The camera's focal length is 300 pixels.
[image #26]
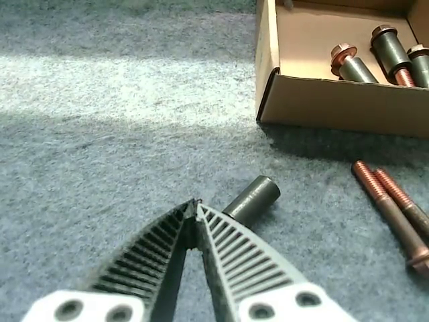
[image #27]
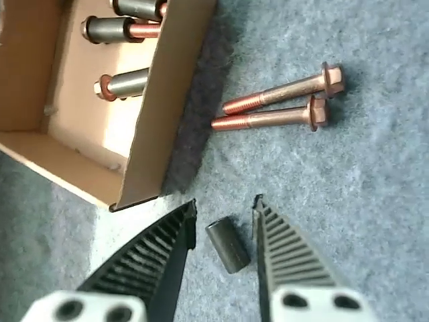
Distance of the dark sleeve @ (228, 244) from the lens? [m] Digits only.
0.199
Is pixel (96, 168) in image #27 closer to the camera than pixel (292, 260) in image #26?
nope
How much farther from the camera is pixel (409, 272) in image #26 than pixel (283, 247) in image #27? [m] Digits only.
0.075
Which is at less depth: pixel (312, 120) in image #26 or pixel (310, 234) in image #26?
pixel (310, 234) in image #26
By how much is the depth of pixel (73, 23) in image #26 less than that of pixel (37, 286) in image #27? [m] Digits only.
0.054
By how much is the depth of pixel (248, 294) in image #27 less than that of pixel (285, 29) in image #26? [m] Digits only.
0.059
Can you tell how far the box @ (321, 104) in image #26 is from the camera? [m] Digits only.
0.197
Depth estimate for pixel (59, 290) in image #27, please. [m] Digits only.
0.302
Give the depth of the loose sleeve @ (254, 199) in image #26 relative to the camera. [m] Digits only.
0.174
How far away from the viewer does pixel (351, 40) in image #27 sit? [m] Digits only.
0.171
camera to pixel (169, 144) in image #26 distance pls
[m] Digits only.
0.207
